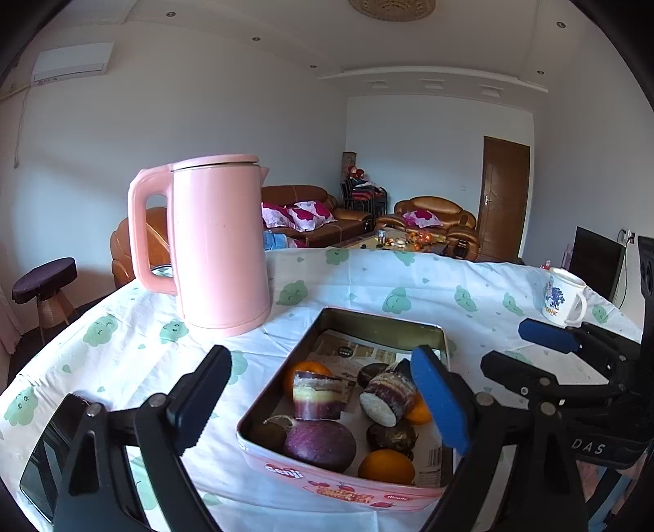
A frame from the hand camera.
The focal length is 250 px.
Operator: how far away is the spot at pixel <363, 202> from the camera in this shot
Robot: Around 155.6 inches.
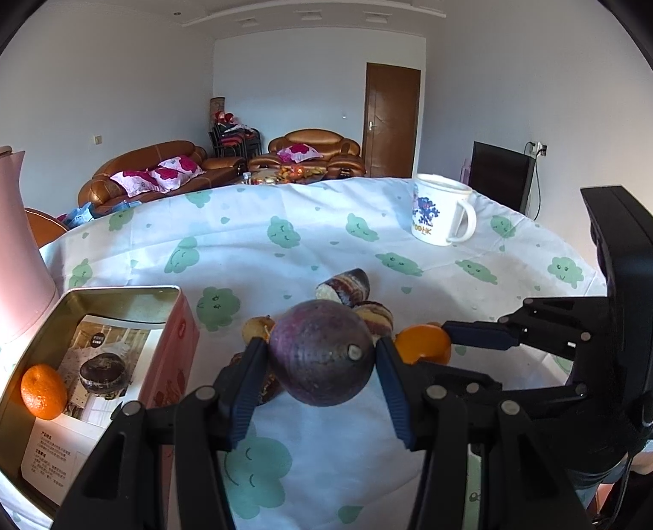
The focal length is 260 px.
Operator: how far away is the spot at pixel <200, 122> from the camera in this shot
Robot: Around 132.8 inches.
